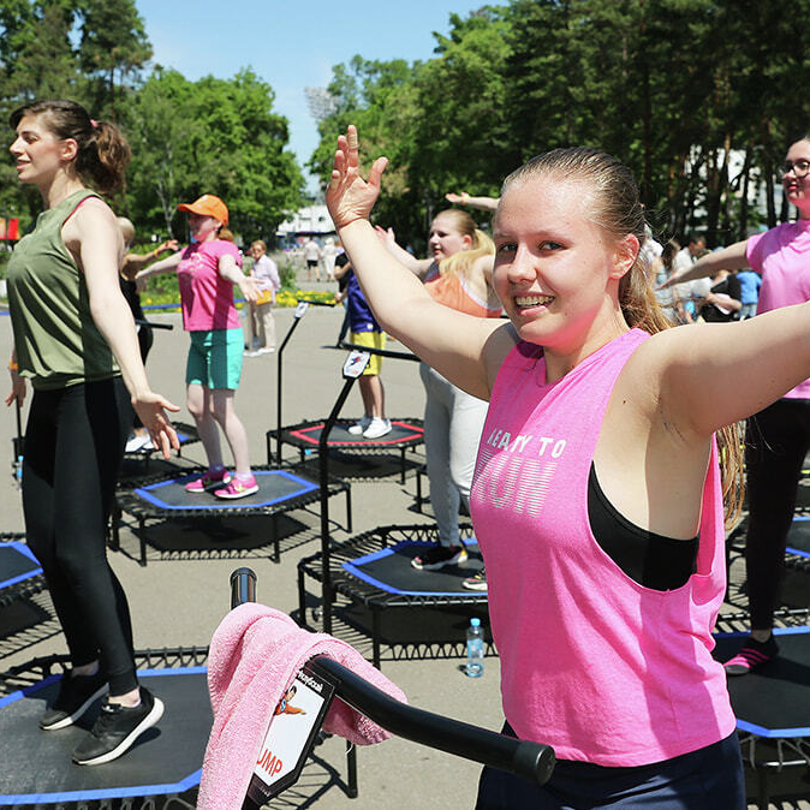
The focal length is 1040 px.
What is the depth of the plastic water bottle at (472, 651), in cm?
468.8
